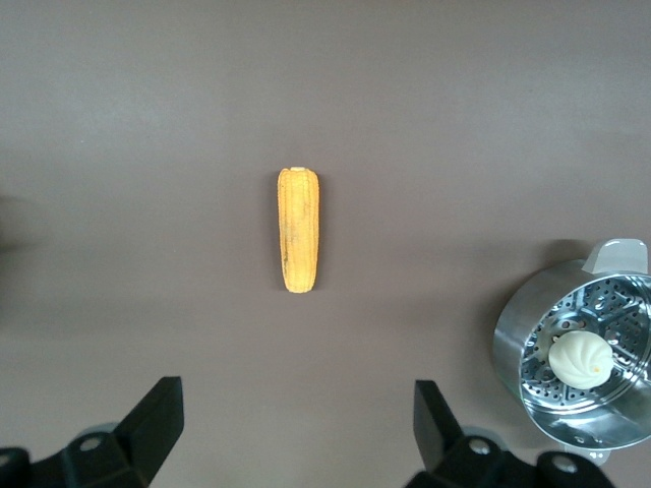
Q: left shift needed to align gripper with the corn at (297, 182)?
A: Yep.
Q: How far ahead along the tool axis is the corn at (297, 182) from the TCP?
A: ~0.312 metres.
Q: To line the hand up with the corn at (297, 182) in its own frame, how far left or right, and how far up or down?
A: 0.022 metres left, 0.098 metres up.
